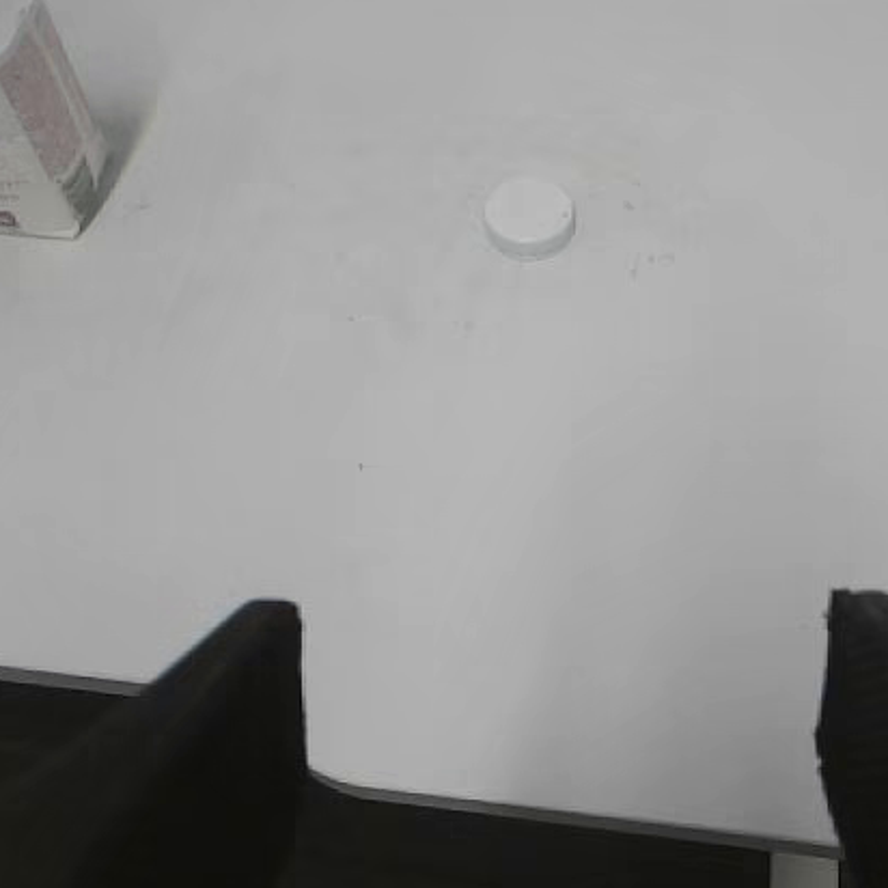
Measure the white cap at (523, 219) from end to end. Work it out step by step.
Actual size ≈ 3.8 cm
Edges: (486, 219), (574, 219)
Size in pixels = 574 − 486 = 88 px
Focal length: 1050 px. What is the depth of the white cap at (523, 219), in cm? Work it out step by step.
Depth = focal length × actual size / size in pixels = 1050 × 3.8 / 88 = 45.3 cm
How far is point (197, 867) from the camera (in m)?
0.090
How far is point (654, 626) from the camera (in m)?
0.368
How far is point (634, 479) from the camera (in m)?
0.399
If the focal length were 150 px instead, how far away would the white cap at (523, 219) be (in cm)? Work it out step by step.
Depth = focal length × actual size / size in pixels = 150 × 3.8 / 88 = 6.5 cm
